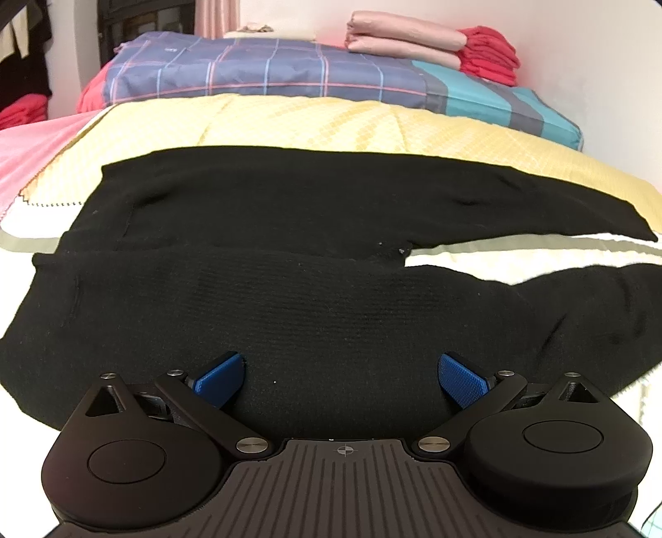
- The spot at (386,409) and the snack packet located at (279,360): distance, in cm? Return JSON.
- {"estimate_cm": null}
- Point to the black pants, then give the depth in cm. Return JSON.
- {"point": [331, 298], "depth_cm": 15.0}
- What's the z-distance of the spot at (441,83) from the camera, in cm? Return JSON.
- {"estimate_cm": 78.2}
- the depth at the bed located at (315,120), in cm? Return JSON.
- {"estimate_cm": 35.1}
